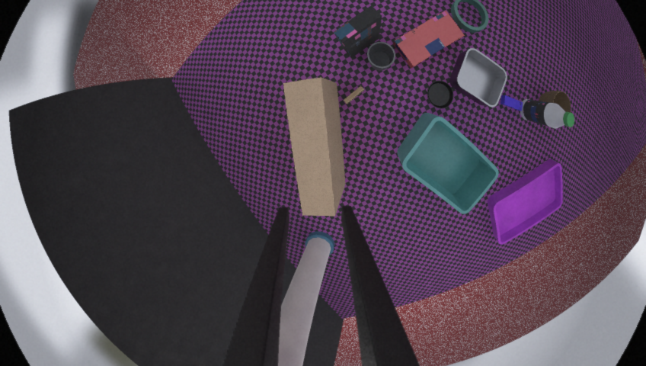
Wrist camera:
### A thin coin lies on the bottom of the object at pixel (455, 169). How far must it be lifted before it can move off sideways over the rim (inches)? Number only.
4

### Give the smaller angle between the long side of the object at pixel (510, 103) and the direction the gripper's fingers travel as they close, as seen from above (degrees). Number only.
4

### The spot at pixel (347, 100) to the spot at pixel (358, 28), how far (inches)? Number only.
7

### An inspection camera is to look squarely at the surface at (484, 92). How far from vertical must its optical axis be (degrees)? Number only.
0

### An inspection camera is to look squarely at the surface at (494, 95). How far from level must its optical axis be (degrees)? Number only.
1

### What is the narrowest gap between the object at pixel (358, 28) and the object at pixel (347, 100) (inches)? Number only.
3

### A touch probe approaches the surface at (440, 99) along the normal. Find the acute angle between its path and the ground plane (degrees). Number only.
90

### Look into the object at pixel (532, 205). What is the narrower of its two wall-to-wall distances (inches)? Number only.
6

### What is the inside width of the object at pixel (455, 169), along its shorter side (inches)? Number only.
5

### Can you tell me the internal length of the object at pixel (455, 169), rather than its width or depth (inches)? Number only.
7

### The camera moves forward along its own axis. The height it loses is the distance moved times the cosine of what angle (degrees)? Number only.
26

